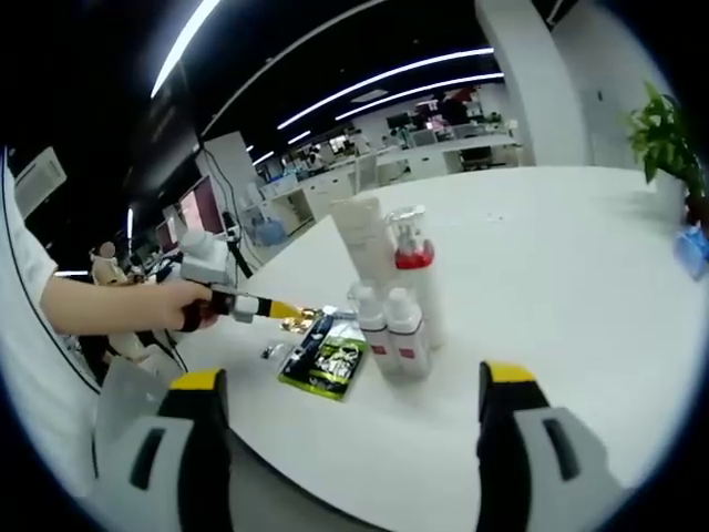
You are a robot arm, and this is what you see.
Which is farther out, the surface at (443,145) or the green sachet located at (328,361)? the surface at (443,145)
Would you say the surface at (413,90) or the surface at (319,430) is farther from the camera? the surface at (413,90)
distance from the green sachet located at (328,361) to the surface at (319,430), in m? about 0.10 meters
